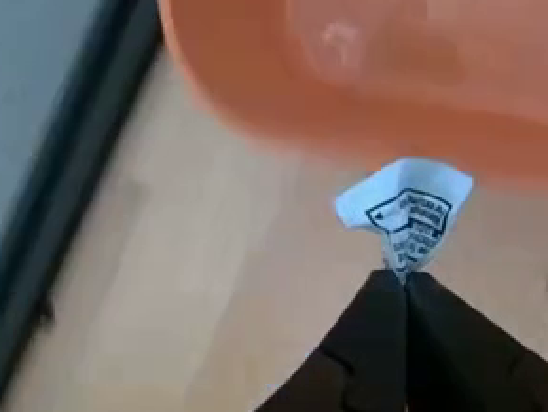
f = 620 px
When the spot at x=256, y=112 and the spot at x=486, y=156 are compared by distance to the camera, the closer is the spot at x=256, y=112.
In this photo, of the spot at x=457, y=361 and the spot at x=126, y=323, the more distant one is the spot at x=126, y=323.
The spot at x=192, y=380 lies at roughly 24.3 cm from the camera.
